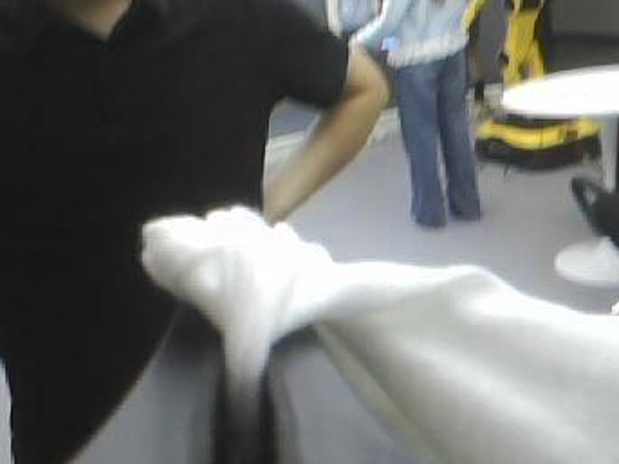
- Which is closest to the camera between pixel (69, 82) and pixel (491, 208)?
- pixel (69, 82)
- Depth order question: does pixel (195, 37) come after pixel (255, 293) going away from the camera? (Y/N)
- Y
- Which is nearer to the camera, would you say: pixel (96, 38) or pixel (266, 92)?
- pixel (96, 38)
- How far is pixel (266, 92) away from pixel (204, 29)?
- ~120 mm
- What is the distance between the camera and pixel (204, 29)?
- ~995 mm
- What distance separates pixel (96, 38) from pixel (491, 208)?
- ~3608 mm
